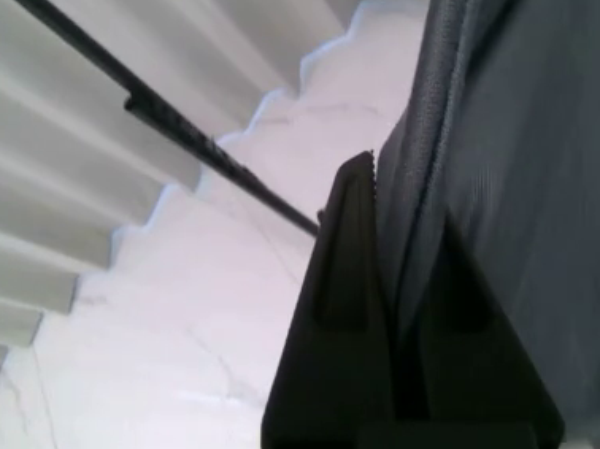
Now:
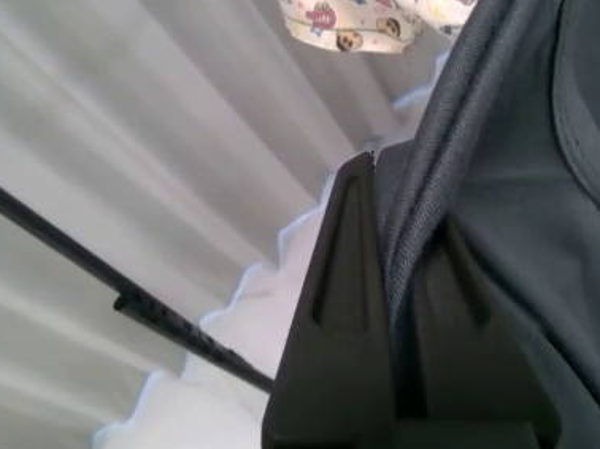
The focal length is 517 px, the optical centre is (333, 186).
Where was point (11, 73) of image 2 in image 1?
out of view
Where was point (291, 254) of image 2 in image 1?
[312, 85]
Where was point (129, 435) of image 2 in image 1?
[145, 240]
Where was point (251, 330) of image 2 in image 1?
[268, 158]
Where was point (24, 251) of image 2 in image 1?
[37, 47]
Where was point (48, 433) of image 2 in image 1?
[70, 227]
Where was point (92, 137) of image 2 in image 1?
out of view
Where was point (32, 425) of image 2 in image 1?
[55, 218]
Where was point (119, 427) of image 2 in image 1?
[136, 230]
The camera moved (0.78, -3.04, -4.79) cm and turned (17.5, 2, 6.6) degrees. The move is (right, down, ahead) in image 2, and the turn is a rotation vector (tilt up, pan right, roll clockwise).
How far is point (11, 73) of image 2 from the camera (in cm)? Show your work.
Same point in image 1: out of view, so can't triangulate
Depth by eye ≈ 102.3 cm
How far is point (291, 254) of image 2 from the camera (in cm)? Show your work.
Same point in image 1: (312, 85)
Lens distortion: small
With the camera's turn undone = (312, 85) rotated by (-17.5, -2, -6.6) degrees = (292, 248)
Parallax in y = 248 − 254 = -6 px, too small to triangulate
Depth by eye ≈ 159.8 cm
